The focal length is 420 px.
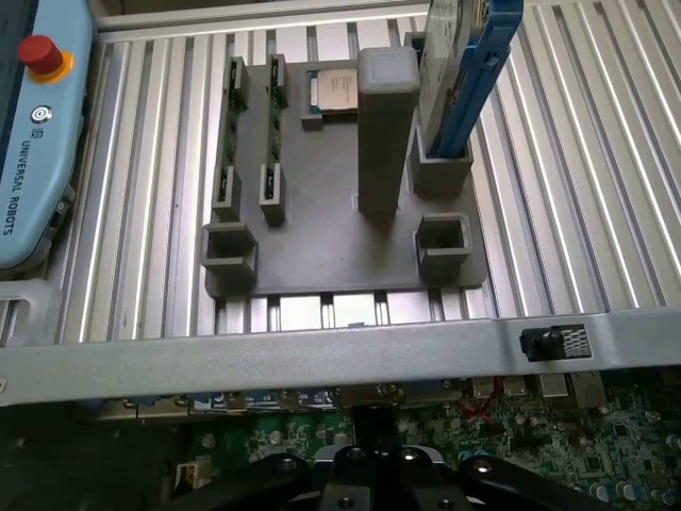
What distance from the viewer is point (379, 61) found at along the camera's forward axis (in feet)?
0.652

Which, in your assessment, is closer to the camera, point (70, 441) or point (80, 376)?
point (80, 376)

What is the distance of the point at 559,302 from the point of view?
30.1 centimetres

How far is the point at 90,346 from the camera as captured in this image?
0.416 ft

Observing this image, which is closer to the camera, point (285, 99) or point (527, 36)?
point (285, 99)

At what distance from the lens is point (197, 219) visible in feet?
1.118

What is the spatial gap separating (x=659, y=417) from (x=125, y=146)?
0.450 m

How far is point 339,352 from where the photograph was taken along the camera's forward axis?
12.3 cm

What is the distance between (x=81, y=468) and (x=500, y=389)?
217 mm

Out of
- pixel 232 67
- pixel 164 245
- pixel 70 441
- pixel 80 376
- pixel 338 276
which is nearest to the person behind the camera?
pixel 80 376

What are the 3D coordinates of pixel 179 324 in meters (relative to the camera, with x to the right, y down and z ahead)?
(-0.118, 0.047, 0.306)

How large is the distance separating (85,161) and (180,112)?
3.67 inches

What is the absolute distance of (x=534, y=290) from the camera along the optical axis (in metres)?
0.306

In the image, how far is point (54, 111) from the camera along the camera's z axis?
333 millimetres

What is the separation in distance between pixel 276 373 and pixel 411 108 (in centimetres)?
15.0

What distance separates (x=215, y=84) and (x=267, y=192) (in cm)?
15.3

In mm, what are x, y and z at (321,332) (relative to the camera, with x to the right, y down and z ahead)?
(-5, 22, 126)

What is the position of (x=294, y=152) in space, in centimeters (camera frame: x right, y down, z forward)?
(-3.8, -9.0, 34.9)

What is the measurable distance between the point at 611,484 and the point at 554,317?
0.183 m

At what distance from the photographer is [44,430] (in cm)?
14.8

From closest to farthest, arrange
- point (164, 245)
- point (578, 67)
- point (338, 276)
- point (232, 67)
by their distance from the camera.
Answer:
point (338, 276), point (164, 245), point (232, 67), point (578, 67)

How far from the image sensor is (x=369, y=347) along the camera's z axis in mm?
124
